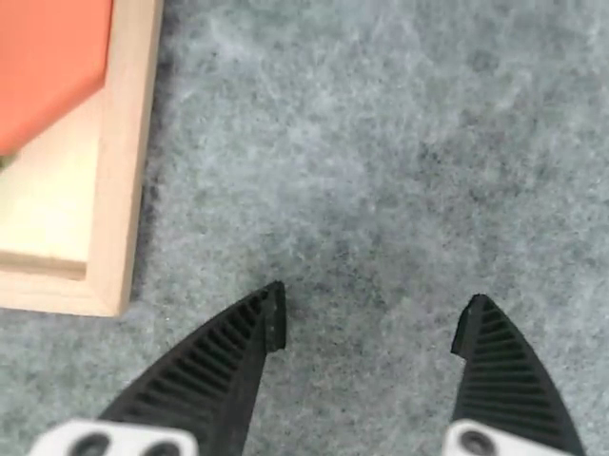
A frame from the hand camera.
From the camera, how far is pixel column 285, row 111? Answer in a sentence.
It's 117 mm away.
what depth is pixel column 38, row 257 at
Tell me briefly.
Looks like 112 mm.
Camera distance of pixel column 303, row 226? Answer in a sentence.
That's 122 mm.
Let me know whether pixel column 247, row 111 is farther from the camera than 80 mm. True or false?
true
How far into the scene is pixel column 517, row 35, counting from the camera? Tell me briefly.
Roughly 123 mm from the viewpoint.
camera to pixel column 333, row 222 distance pls
Answer in a sentence.
Pixel column 333, row 222 sits about 123 mm away.
